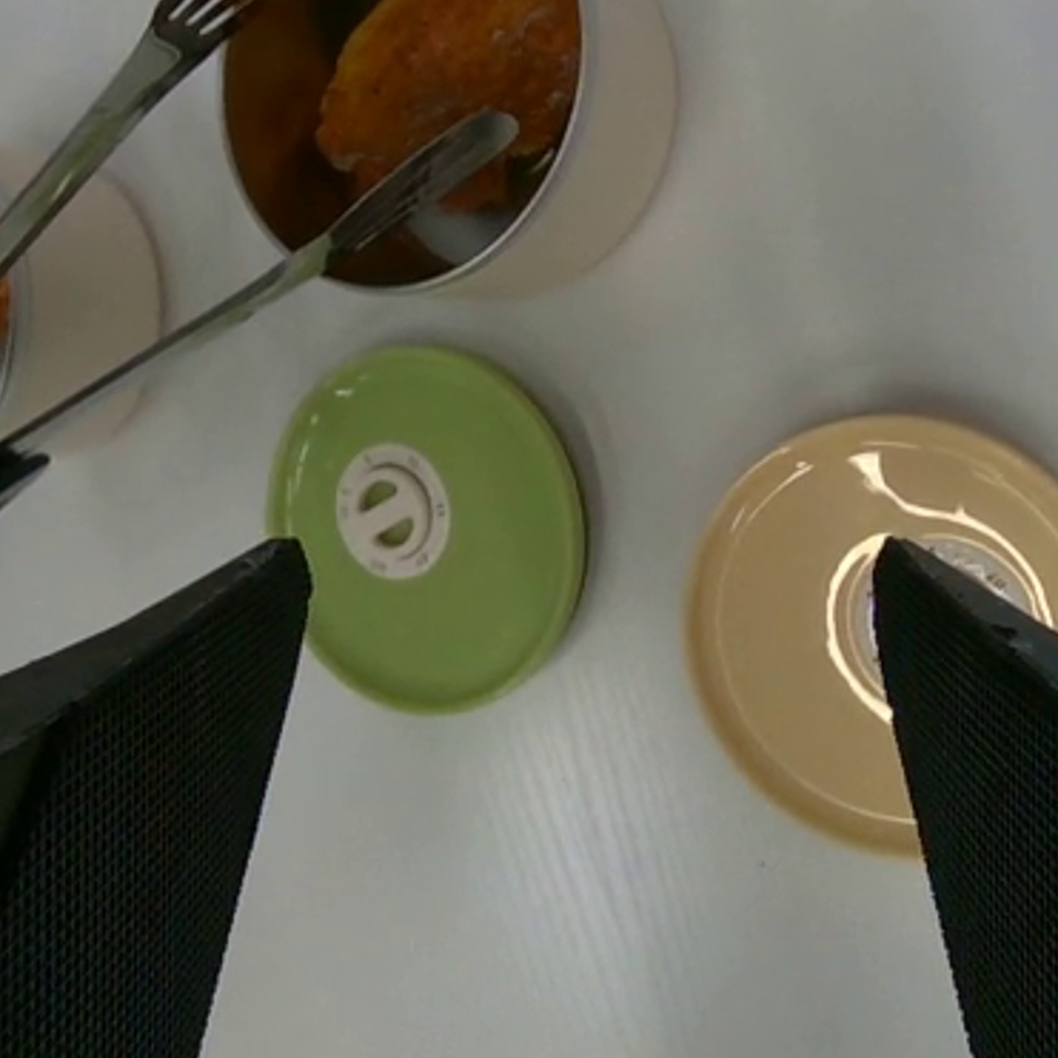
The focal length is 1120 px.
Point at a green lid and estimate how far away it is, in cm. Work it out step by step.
Position in the image: (423, 486)
Edges: (372, 356), (488, 696)
Size in pixels = sqrt((488 - 372)^2 + (696 - 356)^2) = 359 px
True size: about 11.1 cm
Depth = focal length * true size / size in pixels = 1120 * 11.1 / 359 = 34.6 cm
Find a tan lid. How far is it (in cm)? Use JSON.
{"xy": [777, 600], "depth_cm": 30.1}
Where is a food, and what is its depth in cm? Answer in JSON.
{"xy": [474, 35], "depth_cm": 28.0}
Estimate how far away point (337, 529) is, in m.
0.36
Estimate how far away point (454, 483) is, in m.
0.34
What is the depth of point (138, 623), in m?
0.11
